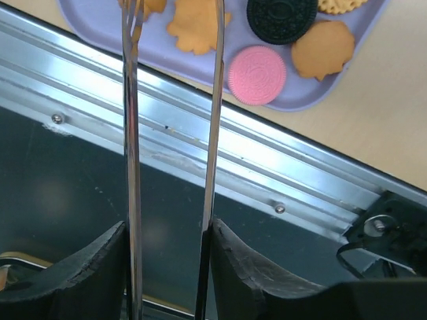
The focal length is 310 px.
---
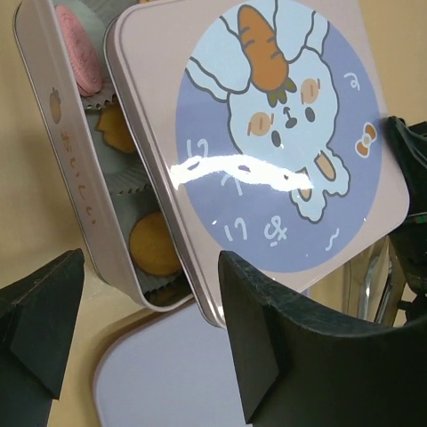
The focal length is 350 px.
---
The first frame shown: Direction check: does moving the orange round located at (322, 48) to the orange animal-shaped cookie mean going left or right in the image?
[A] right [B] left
[B]
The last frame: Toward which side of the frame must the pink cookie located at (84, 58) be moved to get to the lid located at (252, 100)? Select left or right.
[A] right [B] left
[A]
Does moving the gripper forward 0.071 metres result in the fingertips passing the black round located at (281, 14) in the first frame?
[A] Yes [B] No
[B]
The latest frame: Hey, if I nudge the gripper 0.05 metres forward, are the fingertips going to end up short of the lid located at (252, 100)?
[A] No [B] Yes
[B]
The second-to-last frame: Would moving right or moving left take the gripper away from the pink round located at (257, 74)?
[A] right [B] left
[B]
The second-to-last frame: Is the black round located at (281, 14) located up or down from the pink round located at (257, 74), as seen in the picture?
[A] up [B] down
[A]
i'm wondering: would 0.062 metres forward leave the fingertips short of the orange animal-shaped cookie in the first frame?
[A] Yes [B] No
[A]
